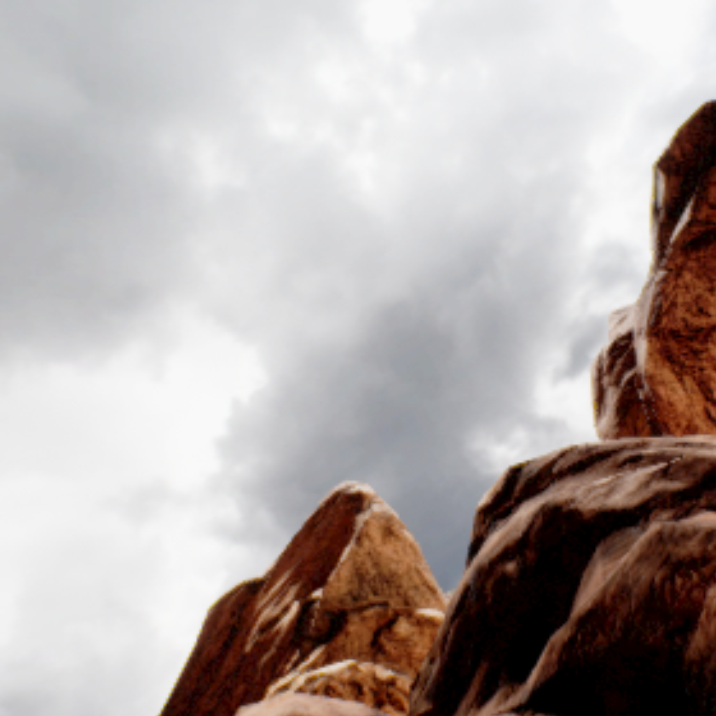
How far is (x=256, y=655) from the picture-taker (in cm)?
2474

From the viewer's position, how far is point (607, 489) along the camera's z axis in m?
9.07

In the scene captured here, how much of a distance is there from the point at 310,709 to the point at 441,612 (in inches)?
617

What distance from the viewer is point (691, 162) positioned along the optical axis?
32.7 metres

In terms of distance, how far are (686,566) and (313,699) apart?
3482 mm

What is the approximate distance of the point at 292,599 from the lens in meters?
25.2

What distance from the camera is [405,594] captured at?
23.5m

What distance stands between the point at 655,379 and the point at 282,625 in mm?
15591

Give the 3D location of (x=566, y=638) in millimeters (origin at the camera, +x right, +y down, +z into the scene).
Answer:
(1863, 2463, 6990)

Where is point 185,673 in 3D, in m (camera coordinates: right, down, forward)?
(-5.37, 10.32, 27.83)

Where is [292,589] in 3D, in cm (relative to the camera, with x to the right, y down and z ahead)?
(-179, 713, 2573)

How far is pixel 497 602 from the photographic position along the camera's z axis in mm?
9239

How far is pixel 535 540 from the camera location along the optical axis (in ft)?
30.3

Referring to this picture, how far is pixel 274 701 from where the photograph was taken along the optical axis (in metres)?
7.55

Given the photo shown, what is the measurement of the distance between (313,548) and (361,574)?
336cm

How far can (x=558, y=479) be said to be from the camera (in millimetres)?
10904

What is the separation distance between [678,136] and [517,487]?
89.8 ft
